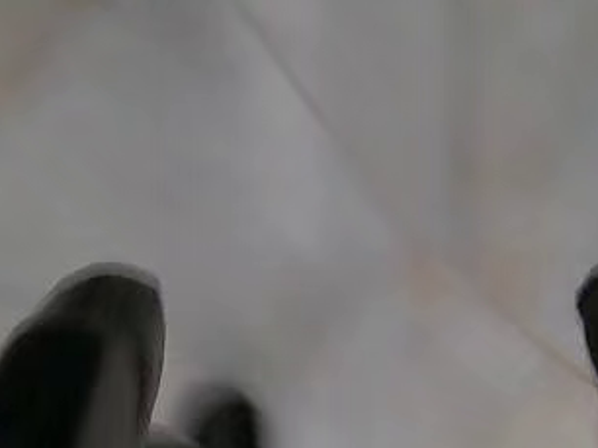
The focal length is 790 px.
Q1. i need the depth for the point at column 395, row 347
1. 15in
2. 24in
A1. 2.

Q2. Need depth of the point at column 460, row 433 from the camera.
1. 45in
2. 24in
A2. 2.

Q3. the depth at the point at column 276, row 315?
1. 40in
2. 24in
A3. 2.

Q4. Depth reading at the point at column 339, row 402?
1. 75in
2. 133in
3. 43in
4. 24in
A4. 4.

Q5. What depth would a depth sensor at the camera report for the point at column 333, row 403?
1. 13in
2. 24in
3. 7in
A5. 2.

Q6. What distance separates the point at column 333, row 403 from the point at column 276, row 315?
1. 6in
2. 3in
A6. 2.

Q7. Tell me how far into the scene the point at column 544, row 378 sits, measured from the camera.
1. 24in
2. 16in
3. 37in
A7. 1.

